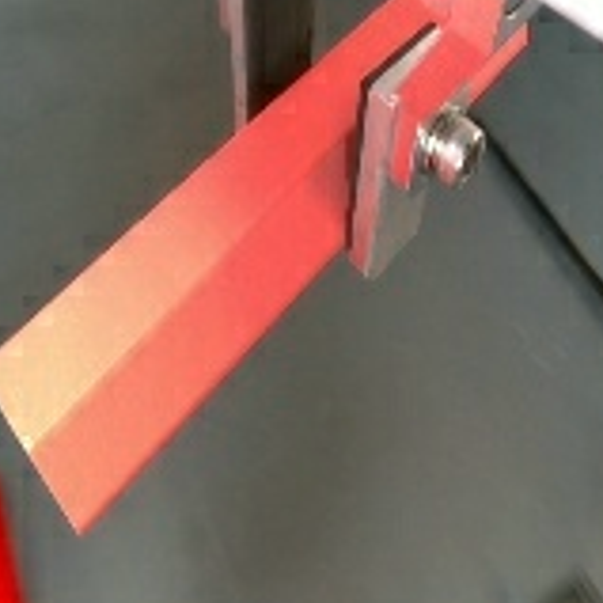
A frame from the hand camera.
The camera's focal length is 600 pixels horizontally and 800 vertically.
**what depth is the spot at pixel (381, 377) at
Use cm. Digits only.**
32.7

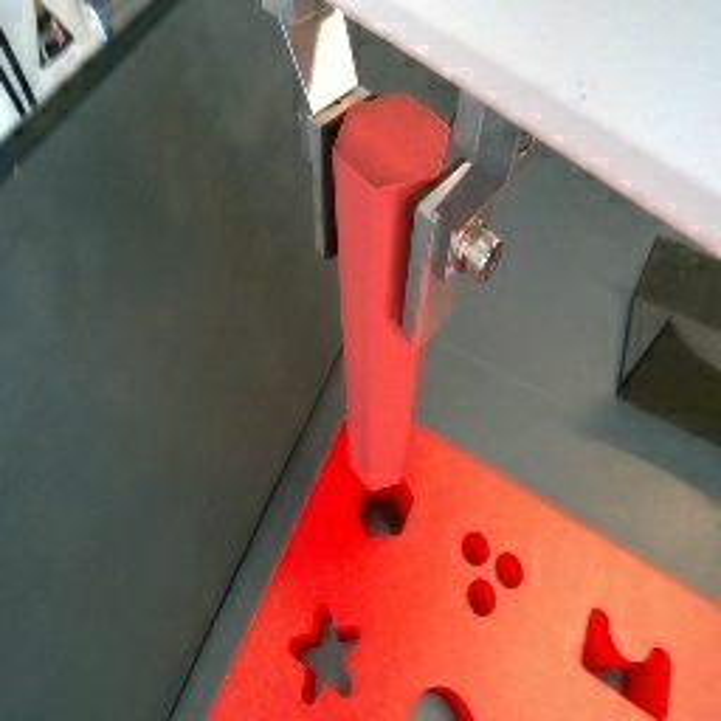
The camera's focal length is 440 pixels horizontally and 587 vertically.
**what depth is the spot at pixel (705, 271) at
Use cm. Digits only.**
35.1

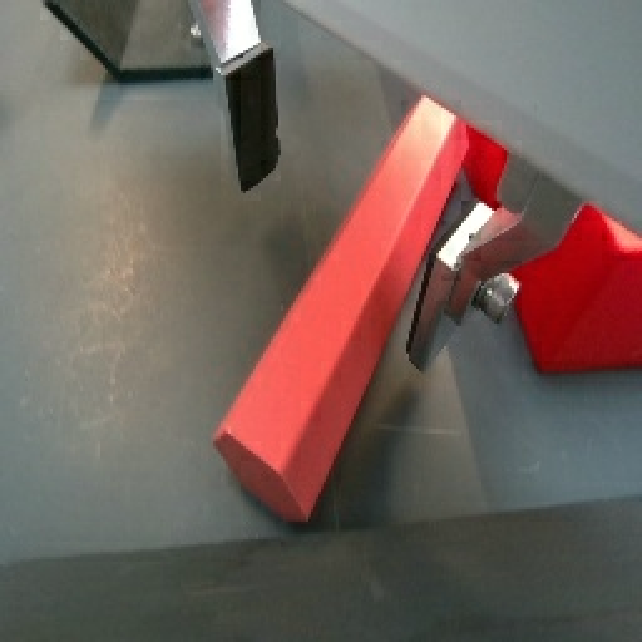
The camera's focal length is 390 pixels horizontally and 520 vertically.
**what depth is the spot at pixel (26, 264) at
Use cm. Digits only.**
16.6

